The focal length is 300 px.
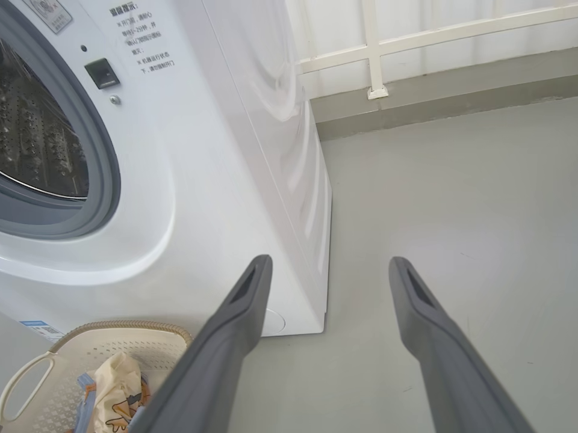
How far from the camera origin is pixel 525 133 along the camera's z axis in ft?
2.363

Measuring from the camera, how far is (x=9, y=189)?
1.470ft

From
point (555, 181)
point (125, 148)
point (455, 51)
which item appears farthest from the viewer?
point (455, 51)

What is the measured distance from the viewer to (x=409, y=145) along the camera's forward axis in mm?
856

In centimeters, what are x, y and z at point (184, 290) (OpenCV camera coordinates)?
(-14.5, 10.3, 42.9)

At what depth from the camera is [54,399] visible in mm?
474

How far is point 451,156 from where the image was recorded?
0.753 m

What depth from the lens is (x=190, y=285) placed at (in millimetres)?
421

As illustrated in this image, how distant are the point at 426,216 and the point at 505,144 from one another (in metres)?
0.345

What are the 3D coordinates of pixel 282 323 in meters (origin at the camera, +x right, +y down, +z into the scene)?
(-0.010, 0.166, 0.463)

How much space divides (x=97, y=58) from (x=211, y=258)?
0.752 feet

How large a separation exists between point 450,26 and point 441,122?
301mm

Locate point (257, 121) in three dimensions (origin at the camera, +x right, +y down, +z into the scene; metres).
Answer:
(-0.033, -0.101, 0.321)

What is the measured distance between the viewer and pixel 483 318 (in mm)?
418

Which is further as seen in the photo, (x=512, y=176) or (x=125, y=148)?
(x=512, y=176)

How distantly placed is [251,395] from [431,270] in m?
0.368

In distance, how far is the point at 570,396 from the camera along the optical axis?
310mm

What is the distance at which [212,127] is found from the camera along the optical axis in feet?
0.854

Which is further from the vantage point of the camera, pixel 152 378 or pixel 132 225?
pixel 152 378

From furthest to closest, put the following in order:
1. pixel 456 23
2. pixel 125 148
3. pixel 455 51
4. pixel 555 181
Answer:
1. pixel 455 51
2. pixel 456 23
3. pixel 555 181
4. pixel 125 148

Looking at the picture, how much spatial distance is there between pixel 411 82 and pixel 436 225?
27.72 inches

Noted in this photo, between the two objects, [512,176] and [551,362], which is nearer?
[551,362]

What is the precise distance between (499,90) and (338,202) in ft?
2.069
